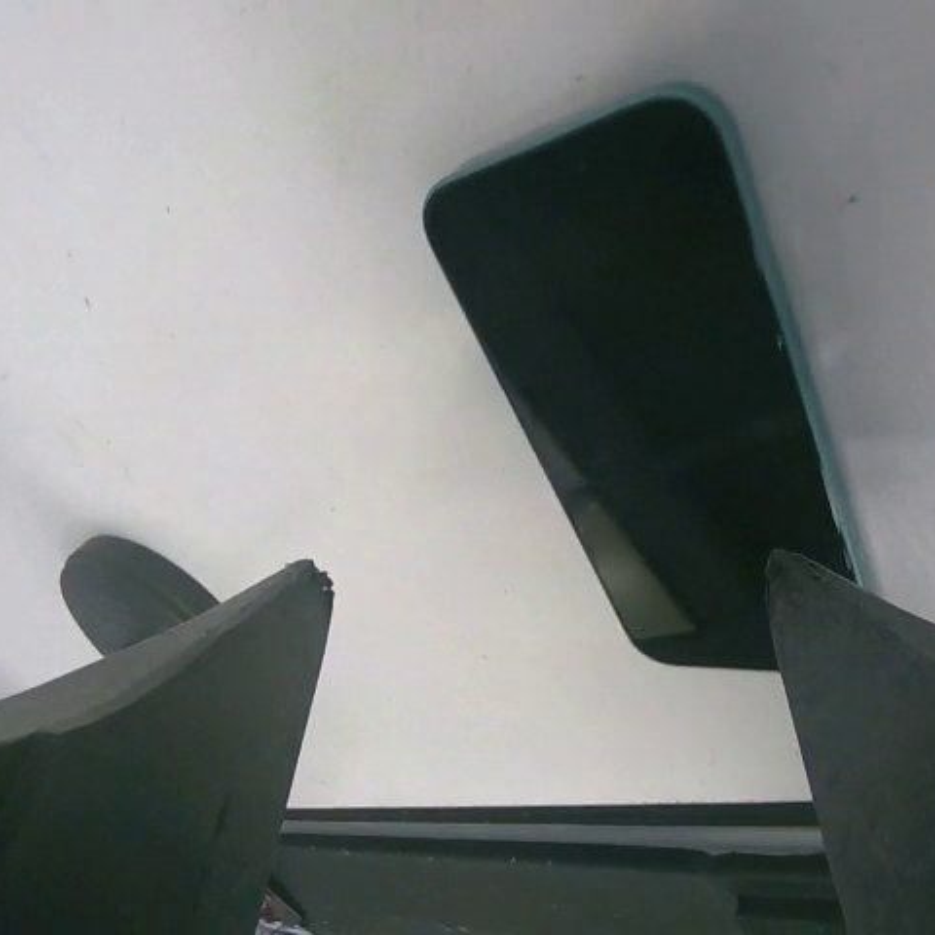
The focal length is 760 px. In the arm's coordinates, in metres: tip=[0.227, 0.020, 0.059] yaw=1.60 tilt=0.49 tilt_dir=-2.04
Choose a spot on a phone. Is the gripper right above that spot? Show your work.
Phone: pixel (641, 371)
Spot straight below the gripper: (627, 447)
Gap right in the picture ~ 0.003 m
Gap up in the picture ~ 0.021 m
Picture right, in the arm's axes = (cos(yaw), sin(yaw)) = (cos(1.60), sin(1.60)) = (-0.029, 1.000)
Picture up, in the arm's axes = (-sin(yaw), cos(yaw)) = (-1.000, -0.029)
Move = gap right * picture right + gap up * picture up = 0.003 * (-0.029, 1.000) + 0.021 * (-1.000, -0.029) = (-0.021, 0.002) m
New position = tip + move = (0.227, 0.020) + (-0.021, 0.002) = (0.206, 0.022) m
Length of the move = sqrt((-0.021)**2 + 0.002**2) = 0.021 m
Lined up (within 0.02 m)? 0.021 >= 0.02, so no
